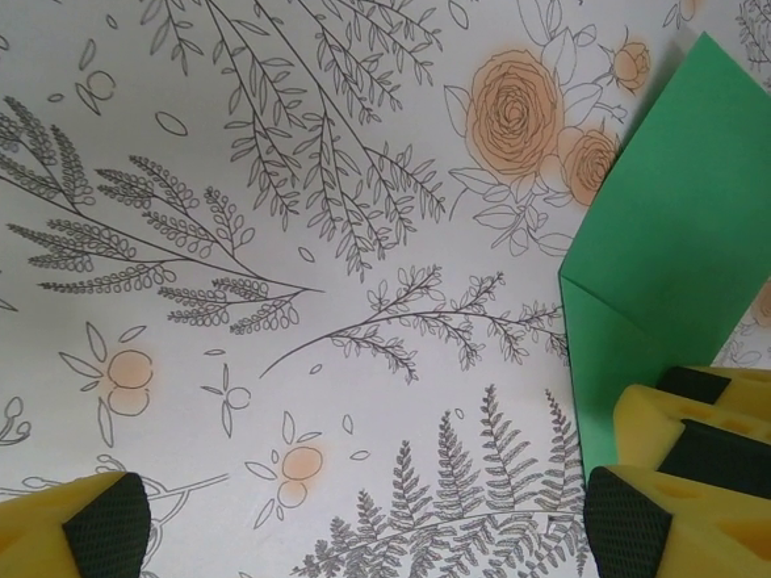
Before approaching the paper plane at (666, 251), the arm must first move 0.12 metres right and 0.00 metres up.
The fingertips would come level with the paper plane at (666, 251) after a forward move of 0.12 metres.
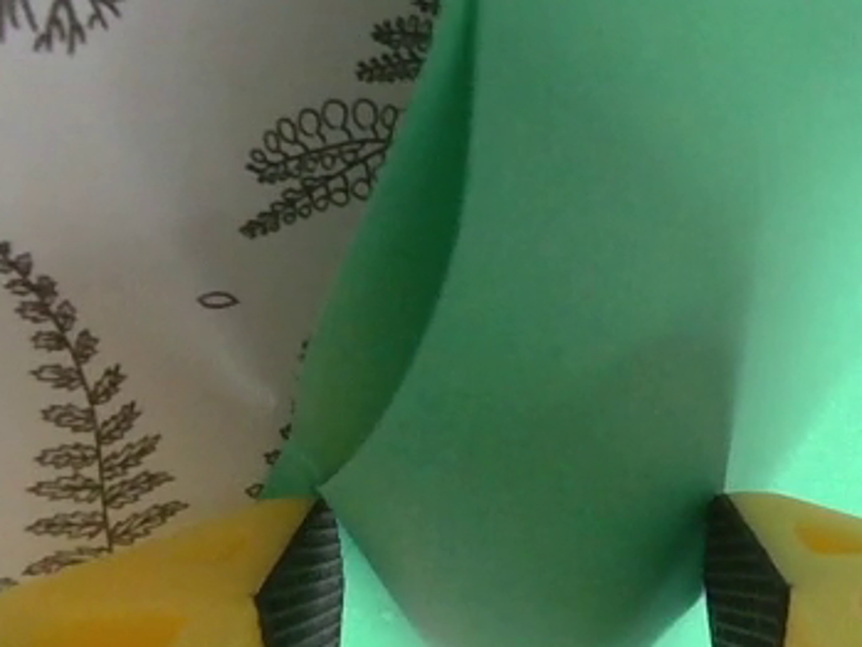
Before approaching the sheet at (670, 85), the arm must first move 0.01 metres right and 0.04 metres up.
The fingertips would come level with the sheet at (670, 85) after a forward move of 0.02 metres.
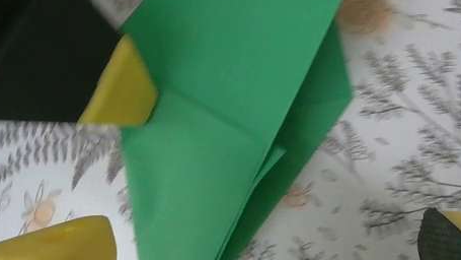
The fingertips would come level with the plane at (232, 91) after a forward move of 0.09 metres.
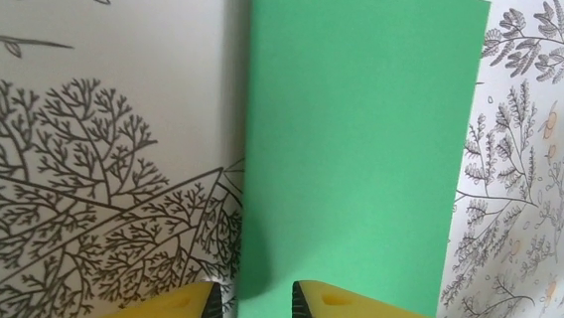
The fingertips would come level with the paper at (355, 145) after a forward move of 0.03 metres.
